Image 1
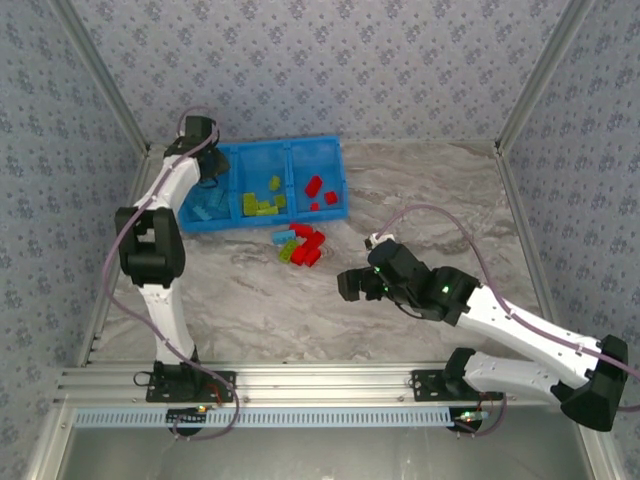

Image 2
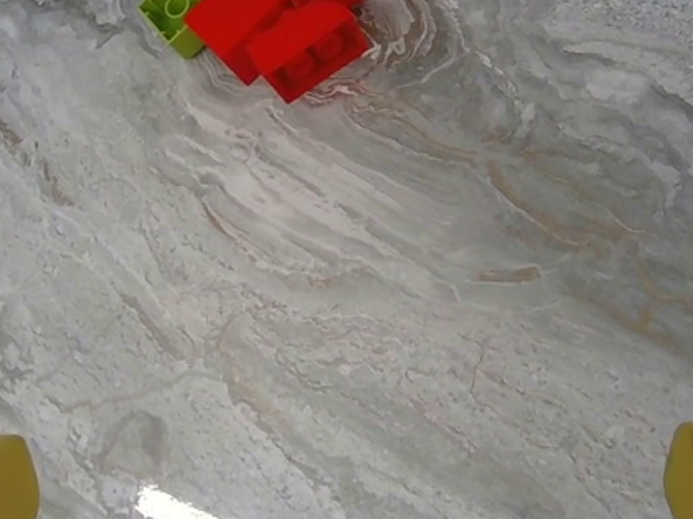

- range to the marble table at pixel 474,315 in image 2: 26.6 cm
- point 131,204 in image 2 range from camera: 32.0 cm
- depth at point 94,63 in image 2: 34.2 cm
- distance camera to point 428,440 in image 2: 26.3 cm
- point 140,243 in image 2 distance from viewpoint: 31.5 cm
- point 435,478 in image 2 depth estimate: 26.0 cm
